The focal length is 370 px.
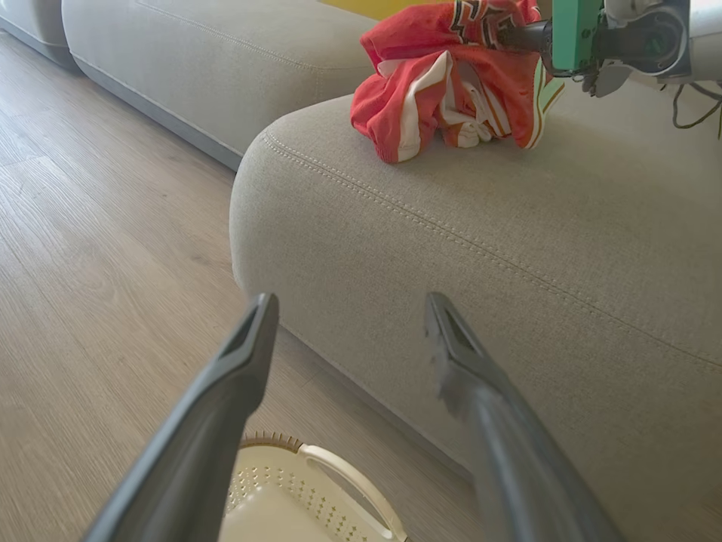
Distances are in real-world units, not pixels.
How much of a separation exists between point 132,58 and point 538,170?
109.4cm

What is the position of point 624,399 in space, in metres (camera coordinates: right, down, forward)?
(0.200, 0.098, 0.277)

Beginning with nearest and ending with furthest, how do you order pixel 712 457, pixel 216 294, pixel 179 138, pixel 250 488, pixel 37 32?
pixel 712 457, pixel 250 488, pixel 216 294, pixel 179 138, pixel 37 32

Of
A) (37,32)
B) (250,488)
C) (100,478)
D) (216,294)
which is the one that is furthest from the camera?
(37,32)

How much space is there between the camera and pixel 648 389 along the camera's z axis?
0.887 ft

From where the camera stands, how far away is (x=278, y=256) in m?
0.430

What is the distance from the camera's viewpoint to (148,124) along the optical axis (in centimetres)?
111.7

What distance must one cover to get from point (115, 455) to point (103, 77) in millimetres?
1207

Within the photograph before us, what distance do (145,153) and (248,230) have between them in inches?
29.70

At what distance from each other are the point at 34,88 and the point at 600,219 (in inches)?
68.07

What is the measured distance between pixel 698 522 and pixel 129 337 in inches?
34.82

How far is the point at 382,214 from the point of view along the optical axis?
1.127 feet

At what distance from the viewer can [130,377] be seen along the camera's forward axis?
52.8cm

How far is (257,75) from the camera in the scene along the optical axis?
2.276ft

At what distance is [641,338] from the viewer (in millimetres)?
273

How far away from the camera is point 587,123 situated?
485mm

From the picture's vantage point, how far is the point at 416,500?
1.552ft

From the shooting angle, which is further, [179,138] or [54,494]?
[179,138]

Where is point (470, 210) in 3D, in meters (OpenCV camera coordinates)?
(0.098, -0.055, 0.329)

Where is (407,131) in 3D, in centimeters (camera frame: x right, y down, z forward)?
(4.2, -12.8, 33.3)

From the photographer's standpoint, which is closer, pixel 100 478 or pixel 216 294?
pixel 100 478

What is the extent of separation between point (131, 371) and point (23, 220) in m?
0.481

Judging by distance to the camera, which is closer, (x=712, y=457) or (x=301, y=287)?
(x=712, y=457)
